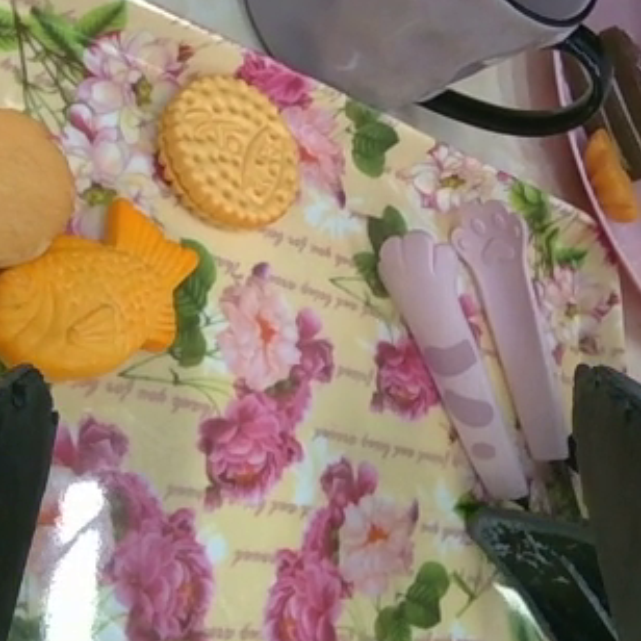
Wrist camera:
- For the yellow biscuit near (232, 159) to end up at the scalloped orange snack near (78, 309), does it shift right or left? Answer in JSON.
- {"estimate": "left"}
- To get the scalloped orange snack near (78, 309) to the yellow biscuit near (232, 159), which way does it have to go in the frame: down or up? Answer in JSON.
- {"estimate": "up"}
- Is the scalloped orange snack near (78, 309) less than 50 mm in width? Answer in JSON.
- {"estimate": true}
